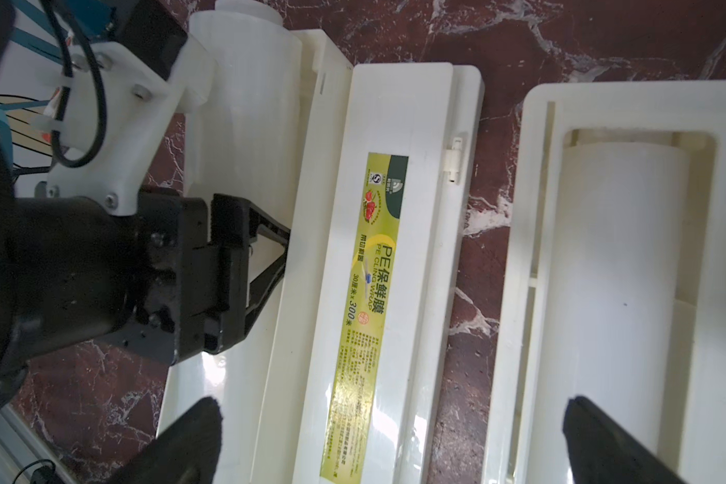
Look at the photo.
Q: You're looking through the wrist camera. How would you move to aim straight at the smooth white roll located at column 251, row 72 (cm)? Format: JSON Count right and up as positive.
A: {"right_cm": -8.5, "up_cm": 6.7}
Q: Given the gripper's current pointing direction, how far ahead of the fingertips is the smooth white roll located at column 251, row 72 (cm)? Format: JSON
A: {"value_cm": 15.8}
